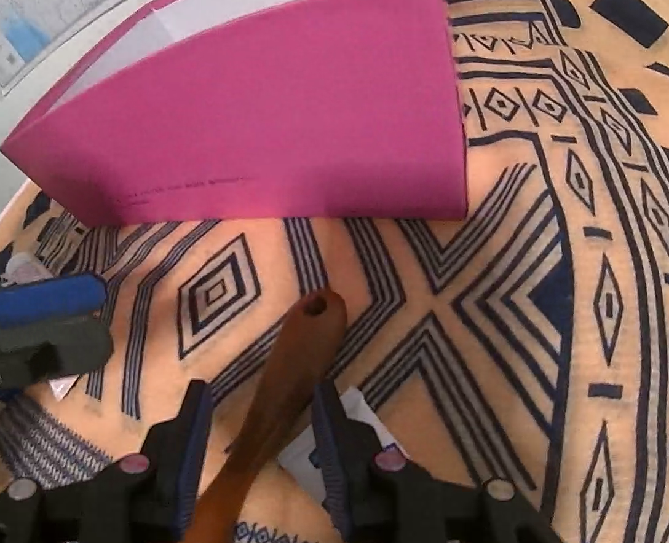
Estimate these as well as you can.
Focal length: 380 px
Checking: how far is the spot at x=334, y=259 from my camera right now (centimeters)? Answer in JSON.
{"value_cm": 16.9}
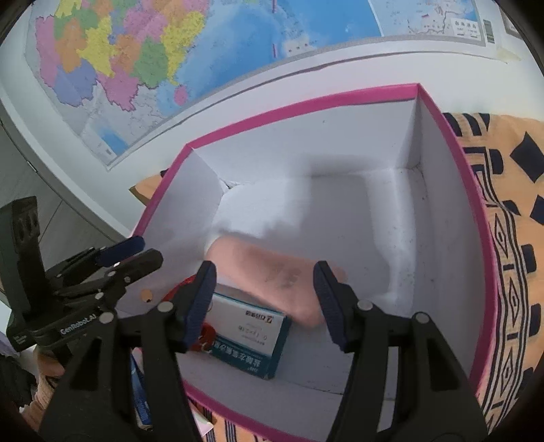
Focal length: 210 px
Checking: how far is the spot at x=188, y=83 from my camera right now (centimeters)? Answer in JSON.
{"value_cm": 23.8}
